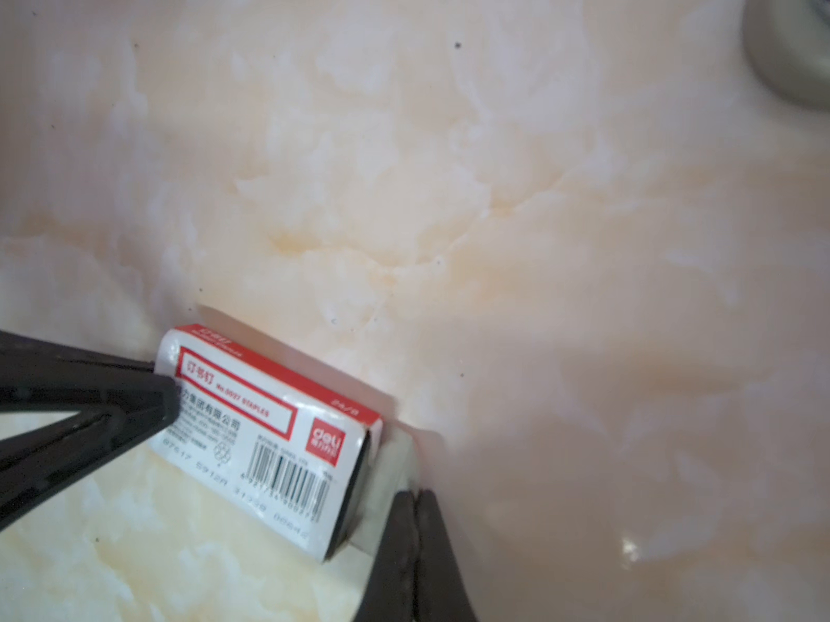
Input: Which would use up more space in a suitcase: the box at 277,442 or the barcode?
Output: the box
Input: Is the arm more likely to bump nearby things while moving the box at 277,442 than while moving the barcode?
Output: yes
